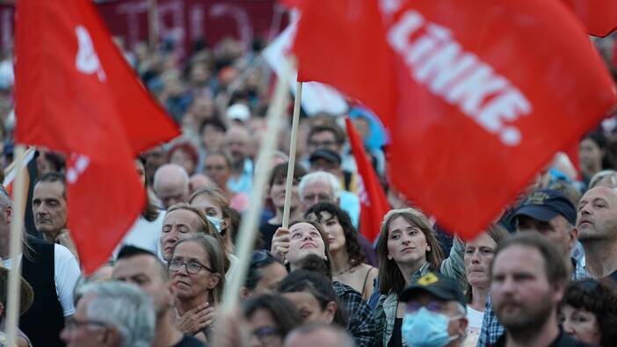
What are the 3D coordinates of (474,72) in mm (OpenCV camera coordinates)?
(731, -446, 12859)

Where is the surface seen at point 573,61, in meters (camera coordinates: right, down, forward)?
(1.17, -0.50, 12.90)

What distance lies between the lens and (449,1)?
13219 mm

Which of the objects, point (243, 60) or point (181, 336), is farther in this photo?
point (243, 60)

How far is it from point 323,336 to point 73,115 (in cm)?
332

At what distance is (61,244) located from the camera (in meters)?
20.2

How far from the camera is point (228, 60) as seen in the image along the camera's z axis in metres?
47.3

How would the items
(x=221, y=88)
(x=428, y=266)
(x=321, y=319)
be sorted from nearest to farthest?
(x=321, y=319) → (x=428, y=266) → (x=221, y=88)

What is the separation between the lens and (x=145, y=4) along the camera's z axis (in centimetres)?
4956

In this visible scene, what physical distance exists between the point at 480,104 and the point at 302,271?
8.69 feet

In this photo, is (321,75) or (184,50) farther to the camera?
(184,50)

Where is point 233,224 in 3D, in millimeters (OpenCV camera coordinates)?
(-550, 373, 21312)

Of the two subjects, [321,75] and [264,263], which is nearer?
[321,75]

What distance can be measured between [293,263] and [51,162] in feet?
32.2

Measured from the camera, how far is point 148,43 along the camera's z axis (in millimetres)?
50844

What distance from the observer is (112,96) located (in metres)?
15.1

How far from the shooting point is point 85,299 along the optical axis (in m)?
12.8

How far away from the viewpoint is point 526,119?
12.6 metres

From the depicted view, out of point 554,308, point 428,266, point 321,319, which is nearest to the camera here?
point 554,308

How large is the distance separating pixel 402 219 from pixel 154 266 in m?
4.95

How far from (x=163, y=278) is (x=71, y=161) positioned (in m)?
1.15

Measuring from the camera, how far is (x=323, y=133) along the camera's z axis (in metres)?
27.8

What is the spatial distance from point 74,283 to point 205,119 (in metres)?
17.2
